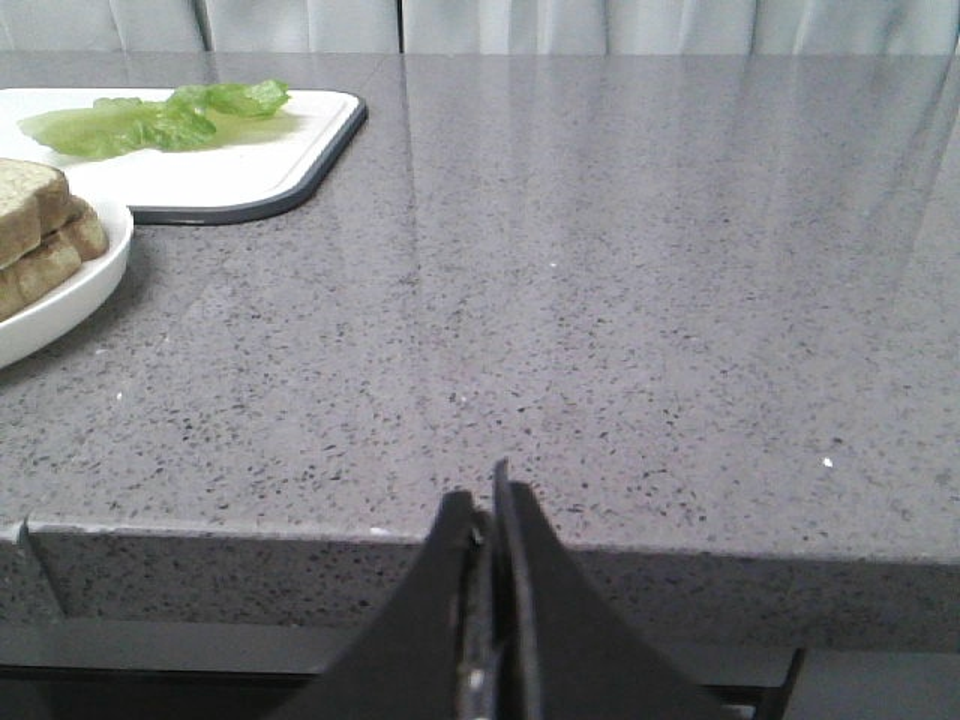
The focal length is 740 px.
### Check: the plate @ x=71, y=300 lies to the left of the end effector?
yes

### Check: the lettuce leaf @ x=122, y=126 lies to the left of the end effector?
yes

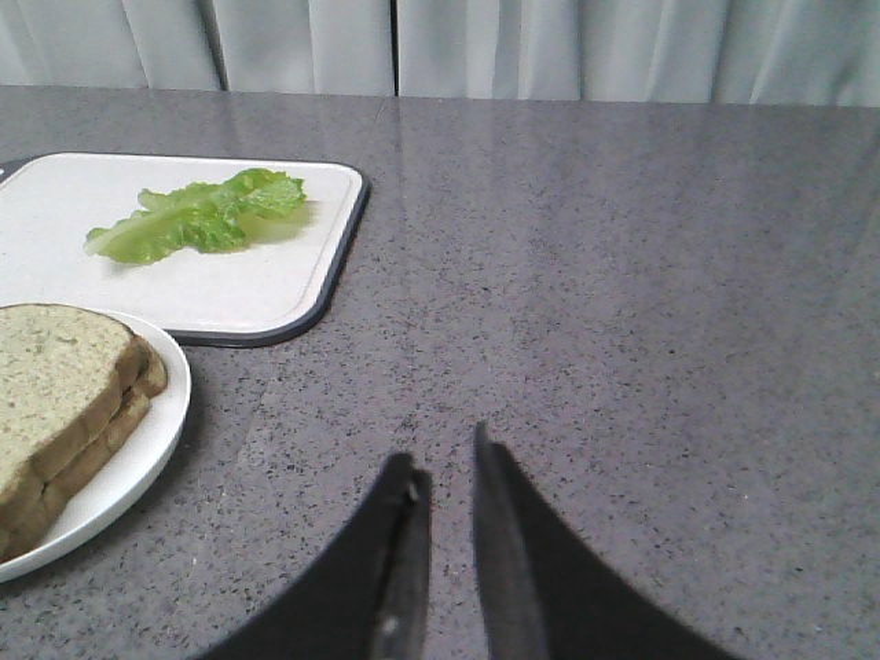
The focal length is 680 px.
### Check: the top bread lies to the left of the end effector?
yes

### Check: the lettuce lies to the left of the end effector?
yes

